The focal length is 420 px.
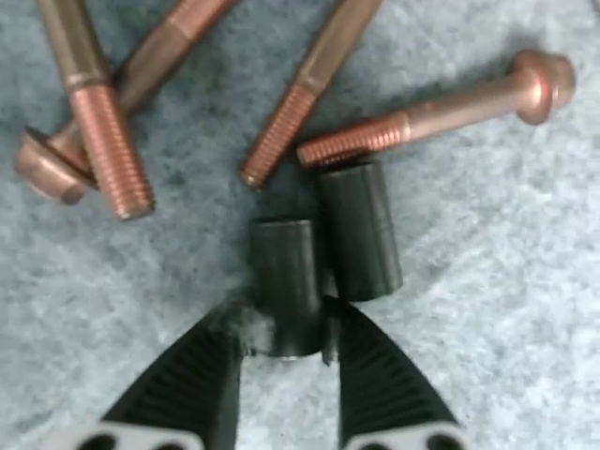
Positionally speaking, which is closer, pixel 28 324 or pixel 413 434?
pixel 413 434

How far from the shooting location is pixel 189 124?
0.348 feet

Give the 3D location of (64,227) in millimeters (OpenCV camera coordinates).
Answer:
(-61, 0, 106)

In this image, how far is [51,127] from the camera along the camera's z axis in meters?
0.101

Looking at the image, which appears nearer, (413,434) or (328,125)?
(413,434)

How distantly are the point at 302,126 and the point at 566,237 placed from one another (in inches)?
3.45

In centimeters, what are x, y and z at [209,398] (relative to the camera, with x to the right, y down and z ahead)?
(-2.0, 3.5, 8.6)

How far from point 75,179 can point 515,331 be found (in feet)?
0.421

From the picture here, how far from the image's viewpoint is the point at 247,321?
0.345 ft

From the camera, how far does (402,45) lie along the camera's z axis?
0.364 feet

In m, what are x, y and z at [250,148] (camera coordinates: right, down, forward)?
(-0.015, -0.019, 0.107)

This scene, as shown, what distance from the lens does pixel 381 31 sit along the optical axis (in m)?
0.109

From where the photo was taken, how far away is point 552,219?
0.127m

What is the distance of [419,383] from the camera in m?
0.088

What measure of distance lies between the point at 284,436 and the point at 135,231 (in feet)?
0.239

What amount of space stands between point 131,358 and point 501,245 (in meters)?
0.109

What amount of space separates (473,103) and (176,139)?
0.247ft

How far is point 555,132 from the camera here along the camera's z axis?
4.81 inches

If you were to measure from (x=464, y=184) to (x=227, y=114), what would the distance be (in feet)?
0.223

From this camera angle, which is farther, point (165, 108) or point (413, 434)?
point (165, 108)

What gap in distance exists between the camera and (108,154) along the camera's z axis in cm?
8.9
